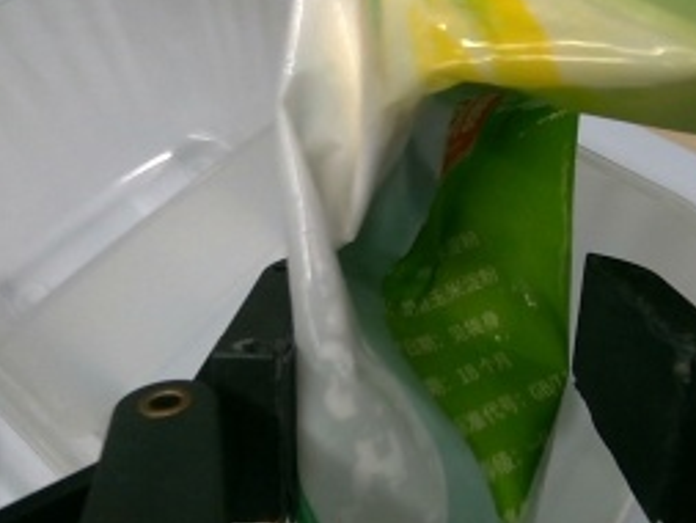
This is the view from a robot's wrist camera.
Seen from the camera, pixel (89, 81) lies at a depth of 23.8 cm.
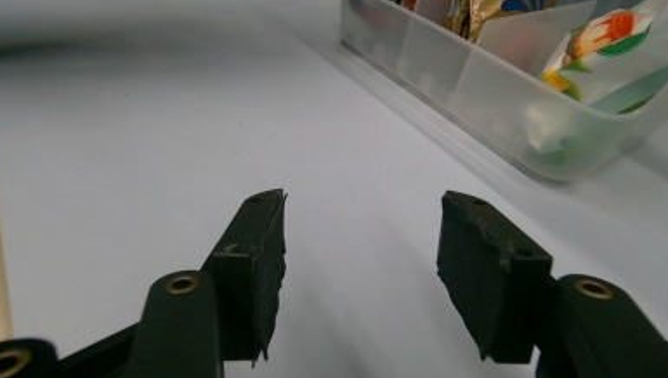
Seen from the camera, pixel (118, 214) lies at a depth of 16.7 cm.
